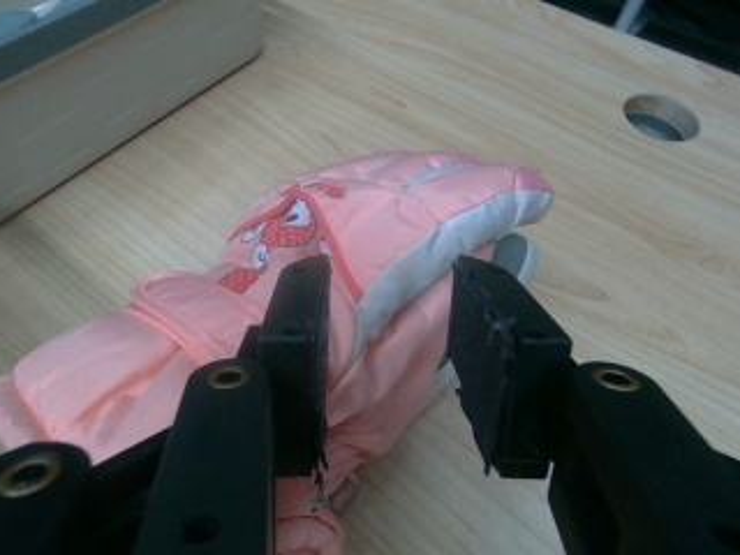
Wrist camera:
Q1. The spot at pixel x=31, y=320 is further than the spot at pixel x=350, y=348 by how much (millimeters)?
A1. 116 mm

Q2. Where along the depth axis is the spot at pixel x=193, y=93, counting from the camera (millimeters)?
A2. 325 mm

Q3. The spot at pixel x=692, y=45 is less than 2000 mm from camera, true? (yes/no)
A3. yes

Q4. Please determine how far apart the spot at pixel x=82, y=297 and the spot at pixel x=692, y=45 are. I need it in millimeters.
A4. 1764 mm

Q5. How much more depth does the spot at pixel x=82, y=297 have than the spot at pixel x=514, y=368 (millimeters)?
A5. 168 mm

